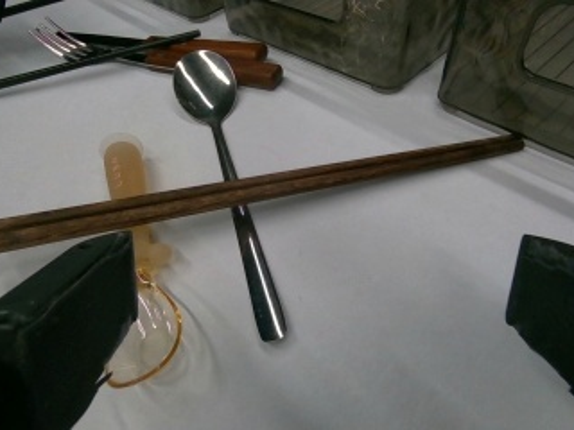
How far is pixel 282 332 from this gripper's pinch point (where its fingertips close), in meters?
0.04

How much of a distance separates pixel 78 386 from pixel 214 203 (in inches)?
3.88

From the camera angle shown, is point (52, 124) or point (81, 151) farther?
point (52, 124)

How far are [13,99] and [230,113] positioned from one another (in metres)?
0.16

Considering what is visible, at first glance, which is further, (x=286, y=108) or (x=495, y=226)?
(x=286, y=108)

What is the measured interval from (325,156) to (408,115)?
52mm

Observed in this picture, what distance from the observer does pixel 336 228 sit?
16.3 cm

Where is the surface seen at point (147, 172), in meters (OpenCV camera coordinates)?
(-0.071, -0.021, 0.197)

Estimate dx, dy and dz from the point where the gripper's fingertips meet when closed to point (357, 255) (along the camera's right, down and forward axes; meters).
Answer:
(0.021, 0.009, 0.041)

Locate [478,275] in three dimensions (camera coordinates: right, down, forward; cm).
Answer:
(7.0, 2.2, 14.3)

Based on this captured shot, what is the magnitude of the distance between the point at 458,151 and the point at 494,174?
0.72 inches

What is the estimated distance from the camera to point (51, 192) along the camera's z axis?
196 millimetres

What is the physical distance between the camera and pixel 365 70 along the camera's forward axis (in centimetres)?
21.9

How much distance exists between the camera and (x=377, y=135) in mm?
197

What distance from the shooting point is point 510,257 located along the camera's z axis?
0.480 feet

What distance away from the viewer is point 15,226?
0.15m

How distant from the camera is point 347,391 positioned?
122mm

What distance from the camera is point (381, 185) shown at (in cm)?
17.5

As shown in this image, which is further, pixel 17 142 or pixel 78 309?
pixel 17 142

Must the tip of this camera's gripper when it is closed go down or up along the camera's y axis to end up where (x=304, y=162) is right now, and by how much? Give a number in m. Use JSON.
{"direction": "up", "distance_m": 0.032}

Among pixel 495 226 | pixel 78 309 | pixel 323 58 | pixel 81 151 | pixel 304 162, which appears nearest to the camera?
pixel 78 309

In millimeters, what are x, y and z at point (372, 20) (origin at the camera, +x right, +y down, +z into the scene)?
(43, -99, 197)

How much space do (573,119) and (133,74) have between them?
0.826 ft

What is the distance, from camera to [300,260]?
0.508 feet

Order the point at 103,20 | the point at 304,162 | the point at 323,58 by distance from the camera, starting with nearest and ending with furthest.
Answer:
the point at 304,162 < the point at 323,58 < the point at 103,20

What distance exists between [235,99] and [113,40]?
134 mm

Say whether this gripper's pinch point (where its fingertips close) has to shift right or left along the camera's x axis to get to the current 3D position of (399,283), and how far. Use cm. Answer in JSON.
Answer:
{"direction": "right", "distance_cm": 3.4}
